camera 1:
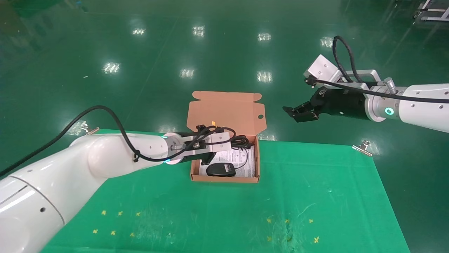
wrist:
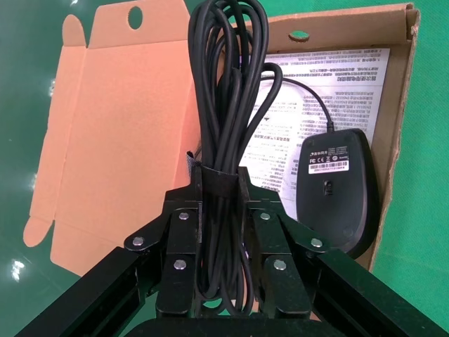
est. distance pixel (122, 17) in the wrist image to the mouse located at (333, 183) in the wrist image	0.306 m
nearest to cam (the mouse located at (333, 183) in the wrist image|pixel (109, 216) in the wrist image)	The mouse located at (333, 183) in the wrist image
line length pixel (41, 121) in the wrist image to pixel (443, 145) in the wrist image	0.520 m
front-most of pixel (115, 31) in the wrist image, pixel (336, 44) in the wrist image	Pixel (336, 44) in the wrist image
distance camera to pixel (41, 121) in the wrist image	0.474 m
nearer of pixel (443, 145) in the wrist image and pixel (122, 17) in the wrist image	Pixel (443, 145) in the wrist image
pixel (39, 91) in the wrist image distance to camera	0.484 m
